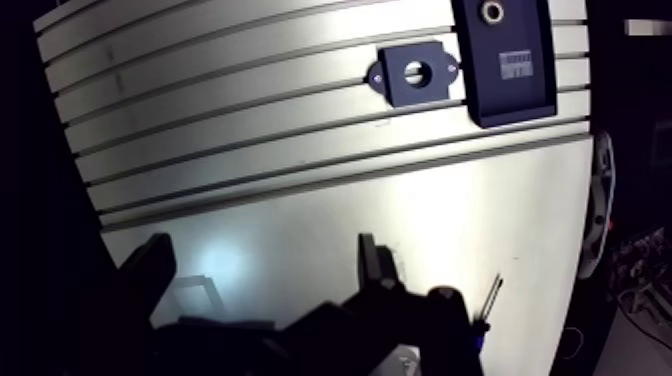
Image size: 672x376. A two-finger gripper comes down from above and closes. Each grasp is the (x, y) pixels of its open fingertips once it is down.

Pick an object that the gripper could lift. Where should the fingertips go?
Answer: [[403, 38], [414, 107]]

